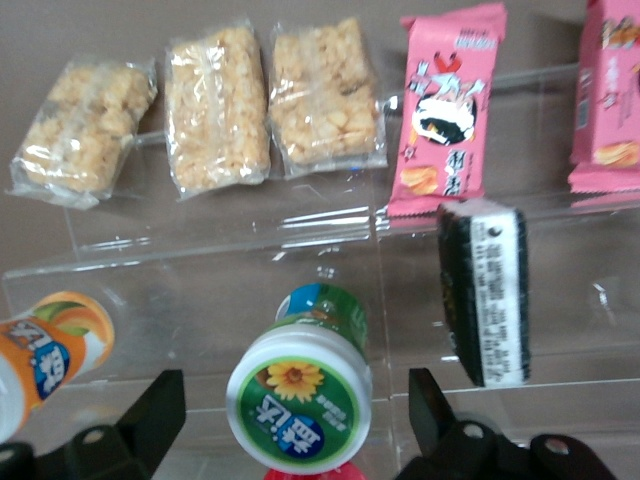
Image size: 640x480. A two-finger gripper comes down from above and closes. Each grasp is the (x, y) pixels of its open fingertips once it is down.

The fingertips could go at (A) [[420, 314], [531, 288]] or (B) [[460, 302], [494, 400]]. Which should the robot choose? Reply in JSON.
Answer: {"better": "A", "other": "finger_hits_object"}

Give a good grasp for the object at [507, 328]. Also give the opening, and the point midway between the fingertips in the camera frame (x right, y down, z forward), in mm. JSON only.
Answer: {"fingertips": [[419, 289], [530, 278]], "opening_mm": 51, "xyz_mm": [71, 21, 182]}

